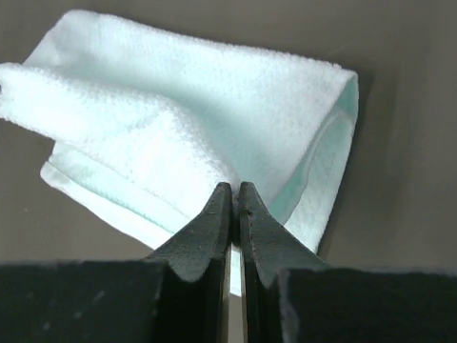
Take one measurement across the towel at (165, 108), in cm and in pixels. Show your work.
Actual size ≈ 14.4 cm
Edges: (137, 239), (181, 35)
Apparent size = √((181 - 137)² + (239 - 35)²) = 209 px
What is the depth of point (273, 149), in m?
0.19
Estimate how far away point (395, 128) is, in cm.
19.1
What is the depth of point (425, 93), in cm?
18.5
